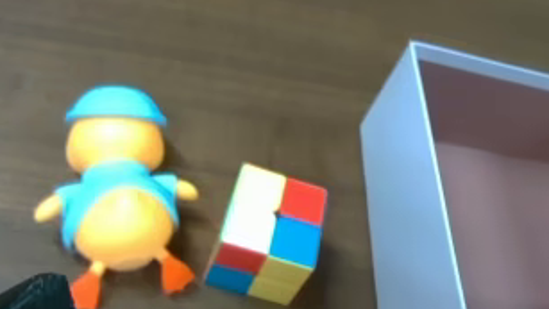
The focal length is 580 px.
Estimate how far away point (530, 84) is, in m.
0.413
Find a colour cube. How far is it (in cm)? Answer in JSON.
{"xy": [263, 263], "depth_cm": 29.3}
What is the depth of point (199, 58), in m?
0.425
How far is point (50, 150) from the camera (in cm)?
33.7
